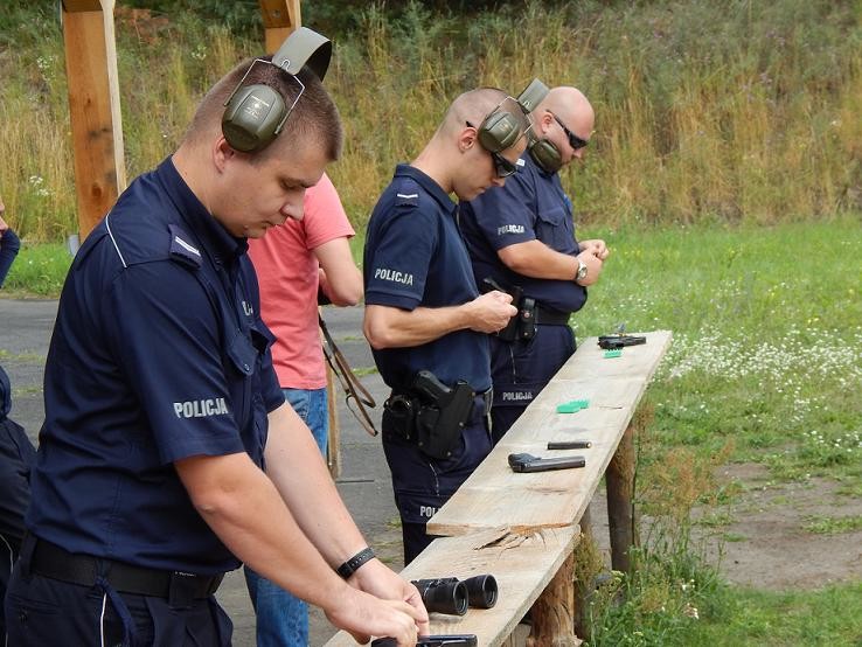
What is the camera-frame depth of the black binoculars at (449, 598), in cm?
294.1
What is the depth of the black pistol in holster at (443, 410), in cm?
434.0
